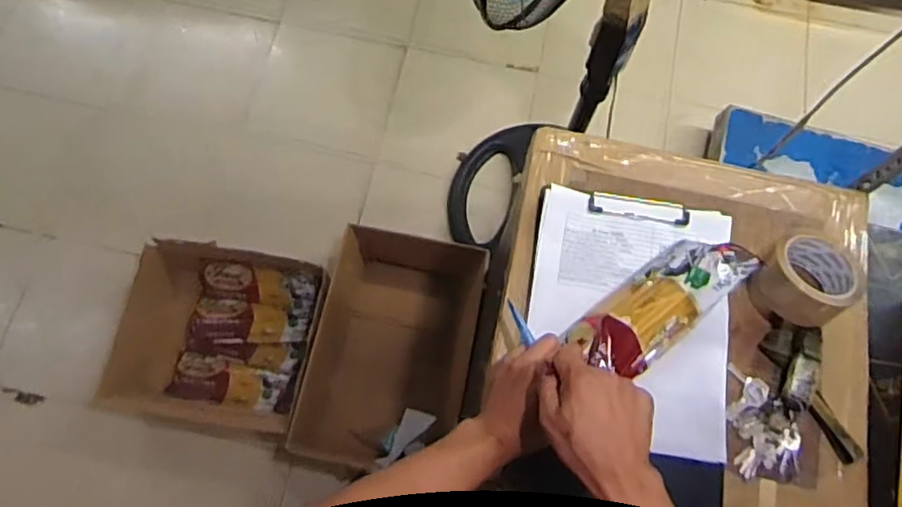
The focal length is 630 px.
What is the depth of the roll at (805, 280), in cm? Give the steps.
Opposite edges: (747, 282), (863, 282)
Actual size ≈ 12.9 cm
Size in pixels = 863 - 747 = 116 px
Depth = focal length · actual size / size in pixels = 630 · 12.9 / 116 = 70.1 cm
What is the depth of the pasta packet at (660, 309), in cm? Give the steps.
Opposite edges: (594, 367), (730, 243)
Actual size ≈ 19.7 cm
Size in pixels = √((730 - 594)² + (367 - 243)²) = 184 px
Depth = focal length · actual size / size in pixels = 630 · 19.7 / 184 = 67.5 cm
